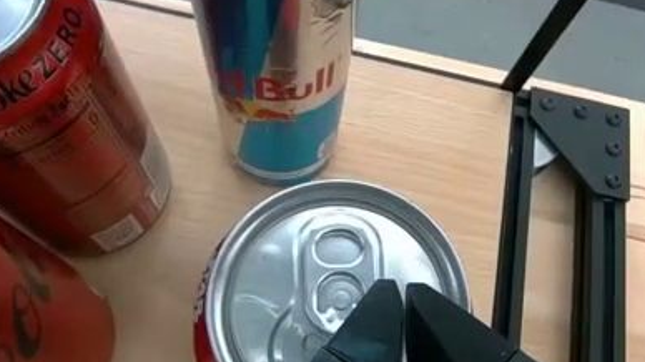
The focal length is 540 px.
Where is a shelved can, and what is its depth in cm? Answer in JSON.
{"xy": [329, 298], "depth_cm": 11.2}
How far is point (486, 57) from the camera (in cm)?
139.7
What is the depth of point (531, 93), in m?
0.311
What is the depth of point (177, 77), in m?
0.264
